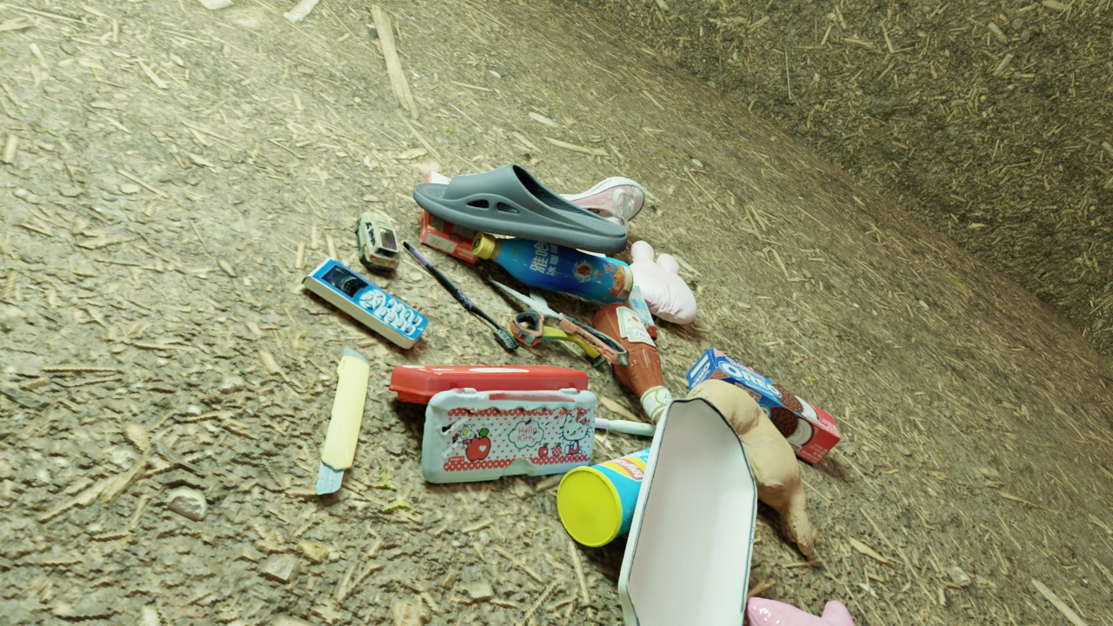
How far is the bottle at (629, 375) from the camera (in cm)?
94.3
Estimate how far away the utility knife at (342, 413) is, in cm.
67.7
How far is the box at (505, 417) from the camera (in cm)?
76.5
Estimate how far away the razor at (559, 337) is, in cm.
94.0
